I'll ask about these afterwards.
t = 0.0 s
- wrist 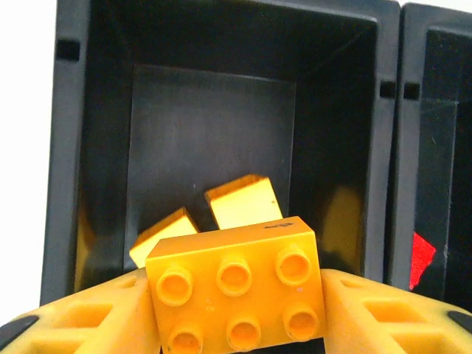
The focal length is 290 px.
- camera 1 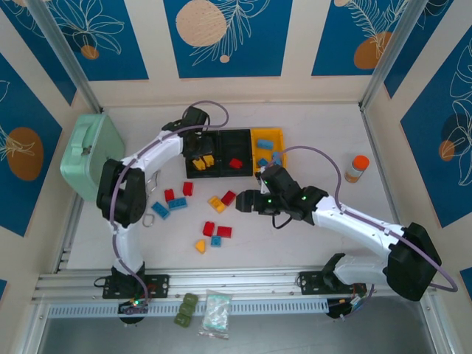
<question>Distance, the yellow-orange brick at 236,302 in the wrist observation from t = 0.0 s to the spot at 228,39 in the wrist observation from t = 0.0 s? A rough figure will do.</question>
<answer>That's roughly 4 inches.</answer>
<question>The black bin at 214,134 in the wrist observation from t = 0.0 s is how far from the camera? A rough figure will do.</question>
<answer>Roughly 7 inches from the viewpoint.</answer>
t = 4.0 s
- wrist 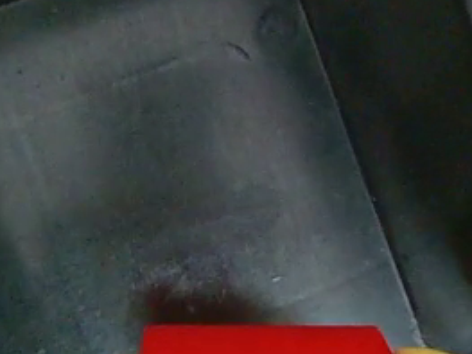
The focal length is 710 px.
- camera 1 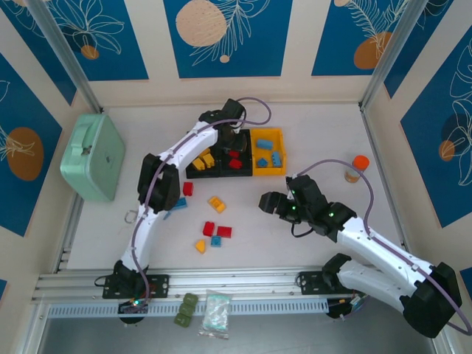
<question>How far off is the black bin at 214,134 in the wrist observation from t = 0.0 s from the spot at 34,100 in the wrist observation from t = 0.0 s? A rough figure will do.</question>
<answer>4 inches or so.</answer>
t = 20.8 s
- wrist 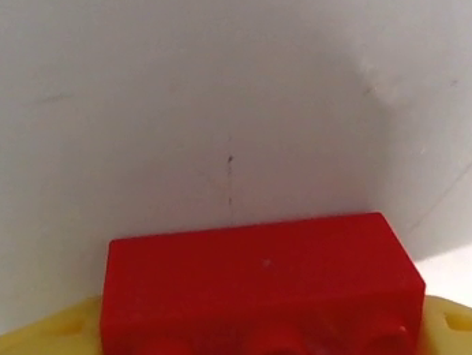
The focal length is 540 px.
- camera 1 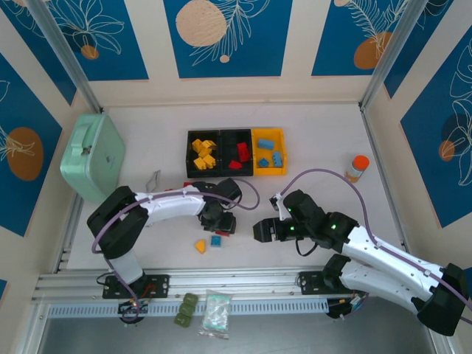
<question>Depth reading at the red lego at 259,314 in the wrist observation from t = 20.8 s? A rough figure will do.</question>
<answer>Close to 3 inches.</answer>
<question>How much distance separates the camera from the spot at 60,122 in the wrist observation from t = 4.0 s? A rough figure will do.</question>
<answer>Somewhere near 6 inches.</answer>
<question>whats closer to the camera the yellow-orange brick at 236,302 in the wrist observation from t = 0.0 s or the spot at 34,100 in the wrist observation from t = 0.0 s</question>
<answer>The closer one is the yellow-orange brick at 236,302 in the wrist observation from t = 0.0 s.</answer>
